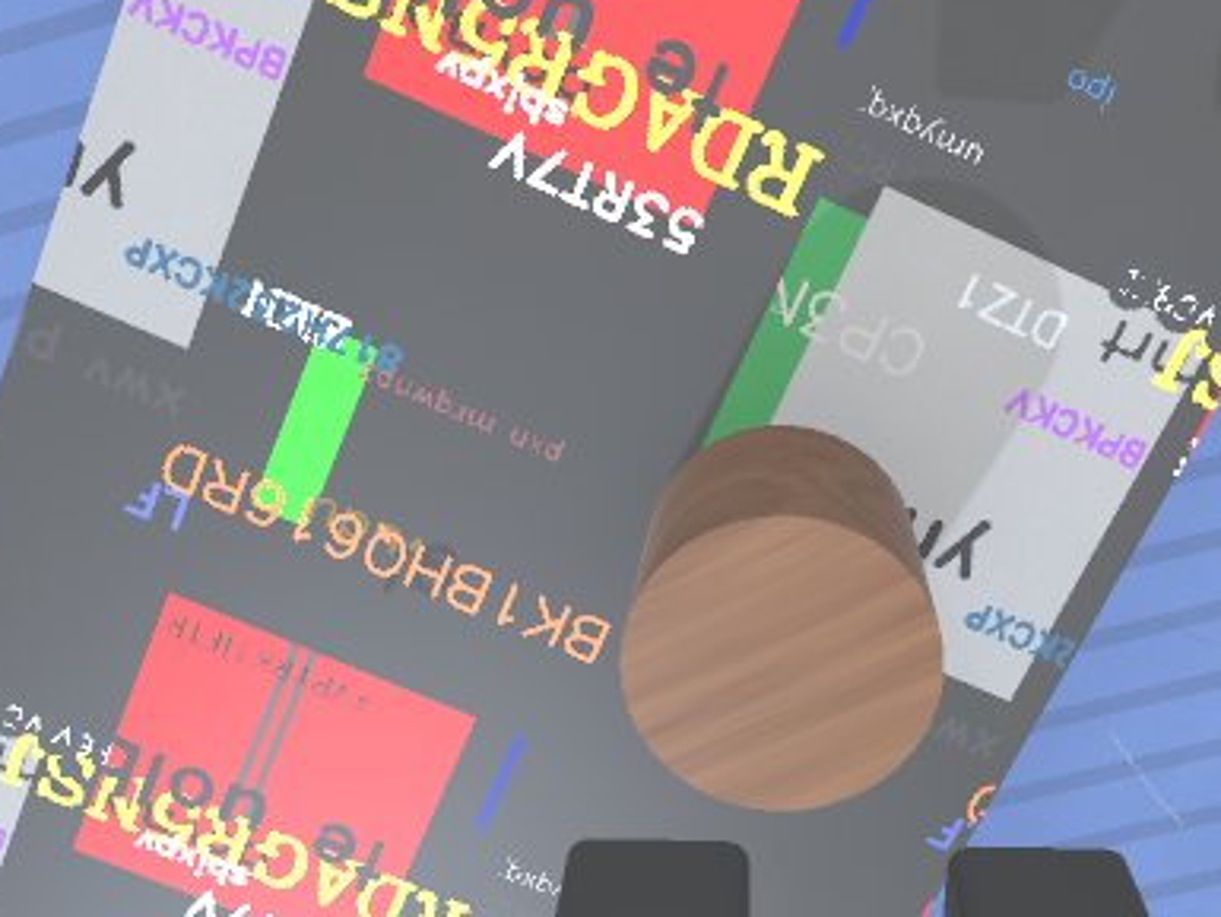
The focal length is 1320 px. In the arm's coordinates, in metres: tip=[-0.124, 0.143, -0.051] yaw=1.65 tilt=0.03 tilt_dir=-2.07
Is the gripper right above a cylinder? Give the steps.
Cylinder: pixel (781, 623)
Where the gripper would land: (828, 697)
Error right in the picture ~ -0.004 m
Error up in the picture ~ 0.008 m
Picture right, in the arm's axes = (cos(yaw), sin(yaw)) = (cos(1.65), sin(1.65)) = (-0.079, 0.997)
Picture up, in the arm's axes = (-sin(yaw), cos(yaw)) = (-0.997, -0.079)
Move = error right * picture right + error up * picture up = -0.004 * (-0.079, 0.997) + 0.008 * (-0.997, -0.079) = (-0.008, -0.005) m
Target = tip + move = (-0.124, 0.143) + (-0.008, -0.005) = (-0.132, 0.138) m
Distance to move = sqrt((-0.008)**2 + (-0.005)**2) = 0.009 m
Lined up (within 0.02 m)? 0.009 < 0.02, so yes
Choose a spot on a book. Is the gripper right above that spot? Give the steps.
Book: pixel (578, 226)
Where the gripper would land: (828, 697)
Error right in the picture ~ -0.030 m
Error up in the picture ~ 0.042 m
Picture right, in the arm's axes = (cos(yaw), sin(yaw)) = (cos(1.65), sin(1.65)) = (-0.079, 0.997)
Picture up, in the arm's axes = (-sin(yaw), cos(yaw)) = (-0.997, -0.079)
Move = error right * picture right + error up * picture up = -0.030 * (-0.079, 0.997) + 0.042 * (-0.997, -0.079) = (-0.040, -0.033) m
Target = tip + move = (-0.124, 0.143) + (-0.040, -0.033) = (-0.164, 0.110) m
Distance to move = sqrt((-0.040)**2 + (-0.033)**2) = 0.052 m
Lined up (within 0.02 m)? 0.052 >= 0.02, so no
